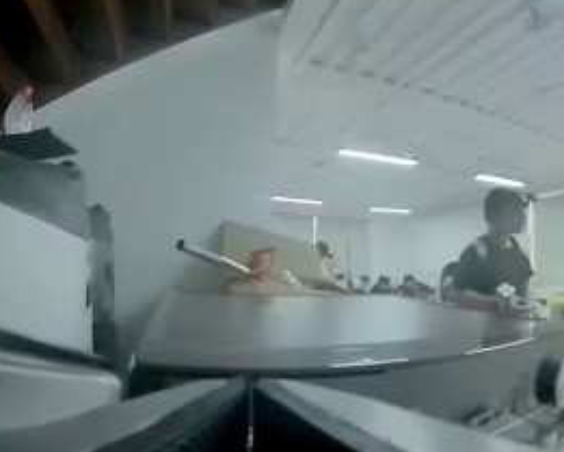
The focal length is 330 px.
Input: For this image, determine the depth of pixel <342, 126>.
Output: 370 cm
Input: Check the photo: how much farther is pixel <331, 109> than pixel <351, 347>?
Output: 299 cm
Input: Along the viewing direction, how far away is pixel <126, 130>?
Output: 152 cm
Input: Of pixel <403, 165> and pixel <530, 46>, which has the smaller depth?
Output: pixel <530, 46>
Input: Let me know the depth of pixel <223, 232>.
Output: 162 cm
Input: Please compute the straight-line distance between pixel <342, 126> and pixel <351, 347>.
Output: 369 cm
